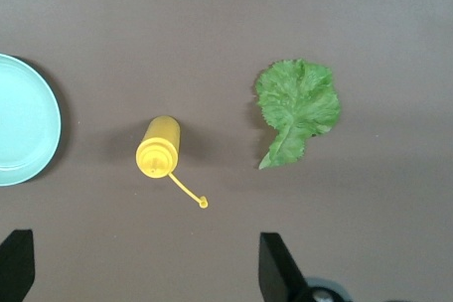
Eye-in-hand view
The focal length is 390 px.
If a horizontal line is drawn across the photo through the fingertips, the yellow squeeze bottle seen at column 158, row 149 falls above it.
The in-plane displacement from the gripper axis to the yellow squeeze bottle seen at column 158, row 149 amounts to 0.5 cm to the left and 2.4 cm down.
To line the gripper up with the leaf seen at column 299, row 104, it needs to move 19.2 cm to the right.
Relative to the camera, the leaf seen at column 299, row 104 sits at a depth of 54.9 cm.
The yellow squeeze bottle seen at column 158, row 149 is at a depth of 42.6 cm.
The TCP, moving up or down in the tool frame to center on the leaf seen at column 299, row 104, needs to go 0.9 cm up.
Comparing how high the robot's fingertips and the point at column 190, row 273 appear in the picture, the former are higher.
